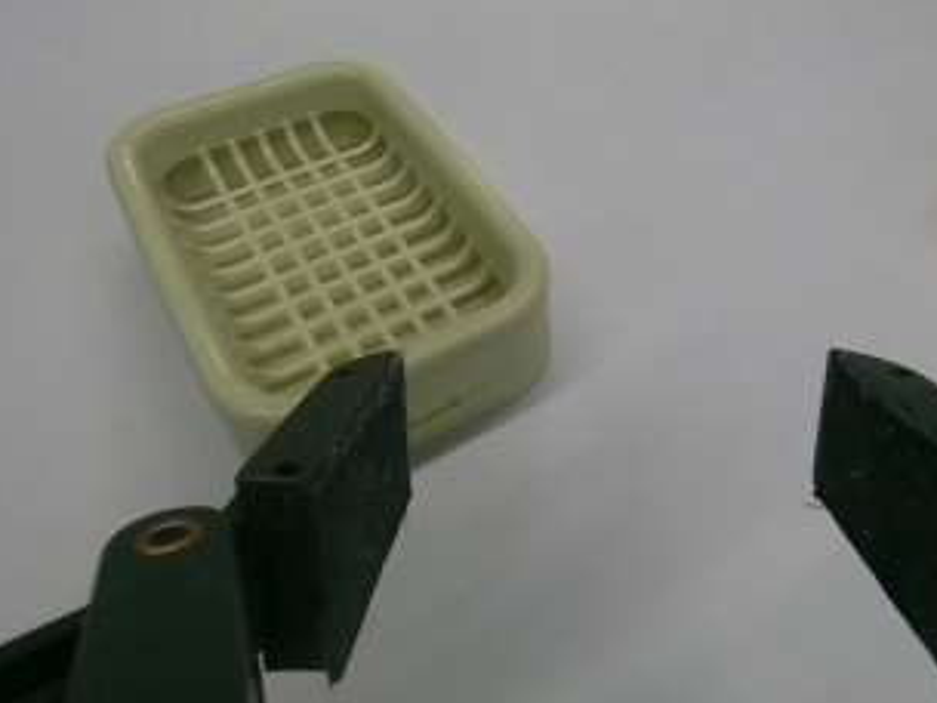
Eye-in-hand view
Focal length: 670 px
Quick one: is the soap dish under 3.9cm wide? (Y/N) N
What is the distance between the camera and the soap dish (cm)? 19.0cm
